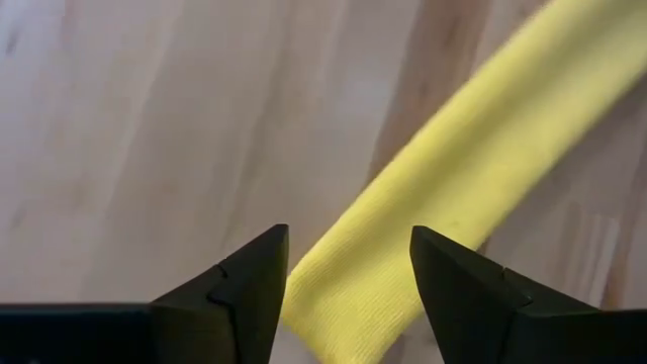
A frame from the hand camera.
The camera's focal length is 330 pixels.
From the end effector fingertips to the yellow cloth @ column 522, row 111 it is 16 cm.
